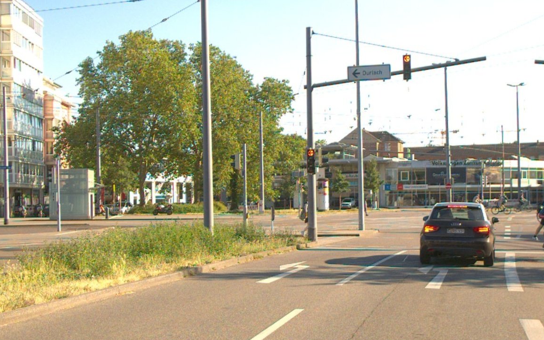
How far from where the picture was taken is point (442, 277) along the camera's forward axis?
581 inches

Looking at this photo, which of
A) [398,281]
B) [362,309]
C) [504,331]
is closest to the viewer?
[504,331]

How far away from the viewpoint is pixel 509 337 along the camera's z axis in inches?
331

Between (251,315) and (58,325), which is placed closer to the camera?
(58,325)

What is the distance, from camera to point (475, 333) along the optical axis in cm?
876

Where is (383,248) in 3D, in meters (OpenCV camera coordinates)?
(3.38, 2.27, 23.11)

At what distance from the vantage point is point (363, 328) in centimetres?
887

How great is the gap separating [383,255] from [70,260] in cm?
819

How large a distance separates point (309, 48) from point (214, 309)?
18.1 metres

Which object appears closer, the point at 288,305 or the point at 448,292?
the point at 288,305

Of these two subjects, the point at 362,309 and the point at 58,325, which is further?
the point at 362,309

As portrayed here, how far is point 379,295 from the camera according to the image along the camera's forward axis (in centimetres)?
1185

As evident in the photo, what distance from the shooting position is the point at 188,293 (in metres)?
12.0

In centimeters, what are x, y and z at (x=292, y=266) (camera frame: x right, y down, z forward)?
(45, 201, 1655)

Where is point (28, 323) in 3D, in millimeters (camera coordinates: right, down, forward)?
(-2930, 1760, 9064)

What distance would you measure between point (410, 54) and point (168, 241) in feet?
40.8

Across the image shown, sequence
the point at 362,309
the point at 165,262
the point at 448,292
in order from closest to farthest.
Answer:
the point at 362,309, the point at 448,292, the point at 165,262

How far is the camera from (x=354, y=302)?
11.0 meters

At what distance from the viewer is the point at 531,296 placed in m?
11.9

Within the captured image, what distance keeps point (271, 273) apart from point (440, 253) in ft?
15.7

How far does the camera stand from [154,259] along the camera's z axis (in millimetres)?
16611

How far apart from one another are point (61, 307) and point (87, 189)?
57575mm

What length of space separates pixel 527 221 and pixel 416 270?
94.4 ft
